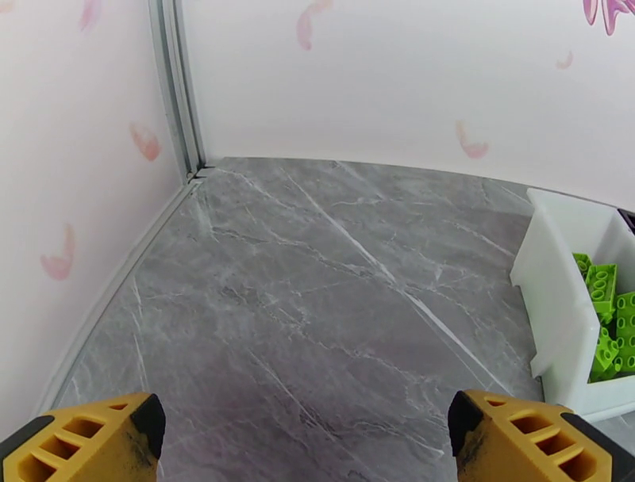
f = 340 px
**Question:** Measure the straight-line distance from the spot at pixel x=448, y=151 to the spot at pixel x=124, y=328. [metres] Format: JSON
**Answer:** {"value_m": 0.434}

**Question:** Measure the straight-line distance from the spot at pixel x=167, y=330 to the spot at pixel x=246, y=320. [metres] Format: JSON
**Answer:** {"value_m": 0.064}

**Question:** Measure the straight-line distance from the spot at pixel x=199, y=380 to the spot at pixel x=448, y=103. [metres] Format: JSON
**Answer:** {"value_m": 0.412}

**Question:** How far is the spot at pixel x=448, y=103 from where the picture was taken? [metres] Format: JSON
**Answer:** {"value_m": 0.369}

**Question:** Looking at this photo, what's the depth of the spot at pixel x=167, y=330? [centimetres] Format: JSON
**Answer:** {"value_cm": 23.8}

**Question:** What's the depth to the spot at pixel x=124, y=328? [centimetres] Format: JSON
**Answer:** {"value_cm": 23.9}

